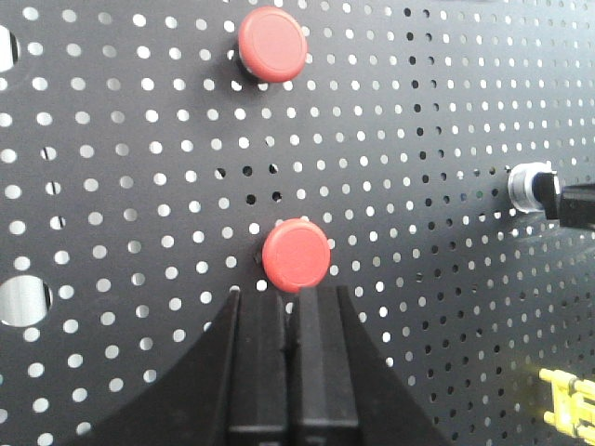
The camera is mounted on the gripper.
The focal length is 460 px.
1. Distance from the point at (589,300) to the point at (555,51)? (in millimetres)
209 mm
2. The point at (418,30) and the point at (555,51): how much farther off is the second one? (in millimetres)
65 mm
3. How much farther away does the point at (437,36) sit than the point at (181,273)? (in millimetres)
80 mm
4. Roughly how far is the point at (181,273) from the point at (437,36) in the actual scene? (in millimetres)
229 mm
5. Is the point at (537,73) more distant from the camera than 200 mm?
yes
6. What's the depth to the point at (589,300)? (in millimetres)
389 mm
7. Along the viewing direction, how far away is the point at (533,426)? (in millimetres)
348 mm
